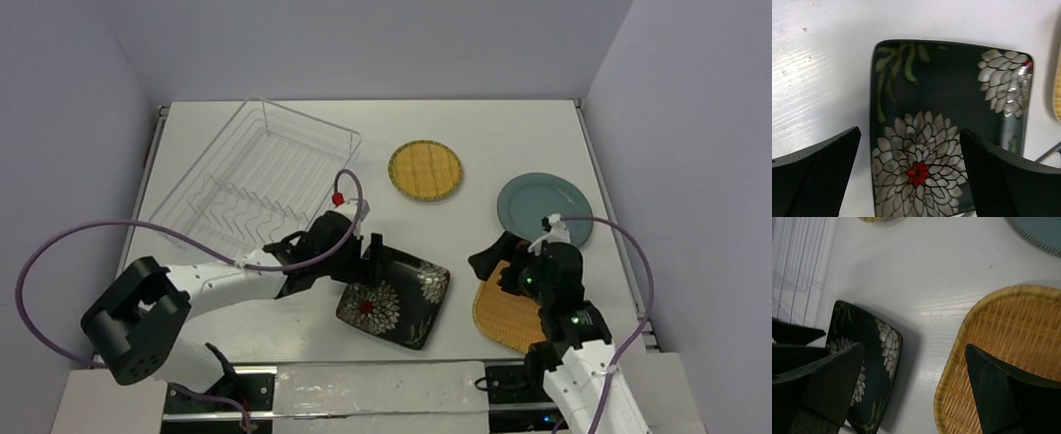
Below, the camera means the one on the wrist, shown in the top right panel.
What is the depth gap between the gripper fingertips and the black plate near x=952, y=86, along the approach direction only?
6.0 centimetres
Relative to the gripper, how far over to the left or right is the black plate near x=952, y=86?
4.5 centimetres right
